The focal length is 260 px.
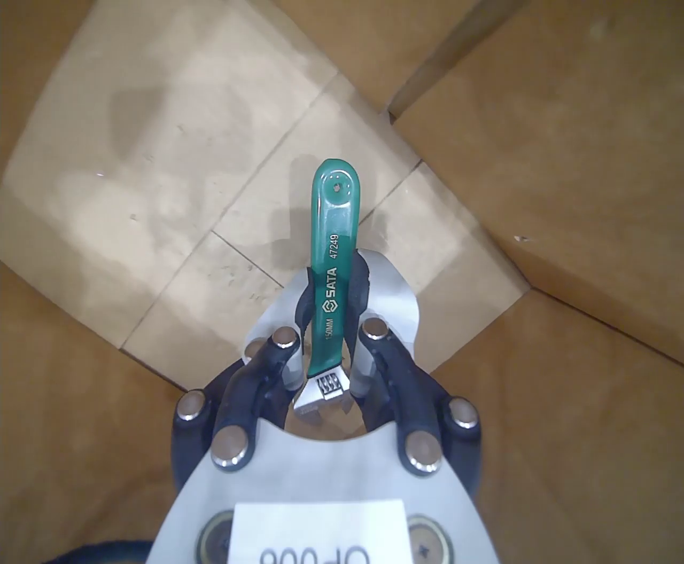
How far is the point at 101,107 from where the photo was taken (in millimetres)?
127

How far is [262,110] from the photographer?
133 mm

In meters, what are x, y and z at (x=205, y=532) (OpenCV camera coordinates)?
(-0.024, 0.049, 0.044)

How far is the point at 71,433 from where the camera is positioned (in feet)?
0.40

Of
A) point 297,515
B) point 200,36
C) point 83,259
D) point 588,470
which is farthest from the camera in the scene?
point 83,259

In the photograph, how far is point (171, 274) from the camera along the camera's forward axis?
157 millimetres

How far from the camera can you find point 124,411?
0.489ft

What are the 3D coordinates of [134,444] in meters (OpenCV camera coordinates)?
(-0.115, 0.101, 0.140)

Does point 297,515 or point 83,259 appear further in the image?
point 83,259

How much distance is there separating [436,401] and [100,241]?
0.20m

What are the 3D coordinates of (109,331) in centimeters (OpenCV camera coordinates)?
(-15.1, 4.1, 16.6)

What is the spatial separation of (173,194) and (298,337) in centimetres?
11.7

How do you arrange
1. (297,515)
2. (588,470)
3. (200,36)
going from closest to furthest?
(297,515)
(588,470)
(200,36)

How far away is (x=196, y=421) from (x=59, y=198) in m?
0.17

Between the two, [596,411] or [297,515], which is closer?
[297,515]

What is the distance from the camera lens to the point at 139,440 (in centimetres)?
14.3

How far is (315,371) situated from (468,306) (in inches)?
4.46

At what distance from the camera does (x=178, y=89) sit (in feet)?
0.42

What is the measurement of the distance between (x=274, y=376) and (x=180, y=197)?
0.12m

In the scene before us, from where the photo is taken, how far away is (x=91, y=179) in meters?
0.14

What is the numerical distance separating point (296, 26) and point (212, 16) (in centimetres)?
4.2

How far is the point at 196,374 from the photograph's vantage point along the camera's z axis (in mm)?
180
